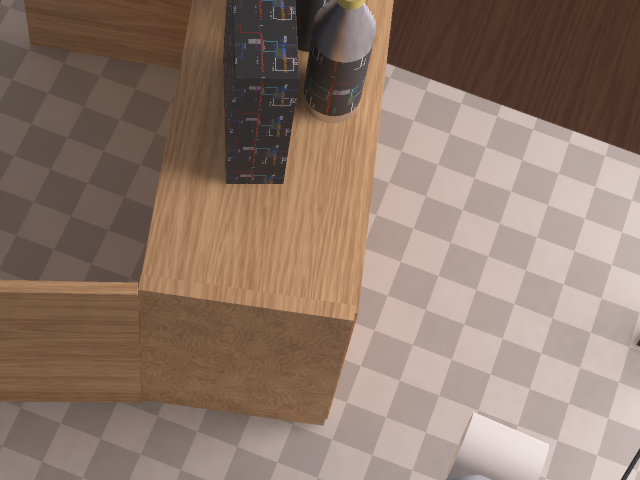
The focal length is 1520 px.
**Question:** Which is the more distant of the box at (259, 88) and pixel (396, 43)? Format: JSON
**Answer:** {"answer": "pixel (396, 43)"}

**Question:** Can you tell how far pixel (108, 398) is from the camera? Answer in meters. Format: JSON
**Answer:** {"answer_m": 1.82}

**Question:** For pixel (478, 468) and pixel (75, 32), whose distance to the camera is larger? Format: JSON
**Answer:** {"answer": "pixel (75, 32)"}

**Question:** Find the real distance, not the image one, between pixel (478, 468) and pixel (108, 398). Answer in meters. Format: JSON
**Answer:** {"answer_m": 0.51}

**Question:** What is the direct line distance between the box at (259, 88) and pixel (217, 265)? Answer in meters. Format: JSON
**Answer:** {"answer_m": 0.22}

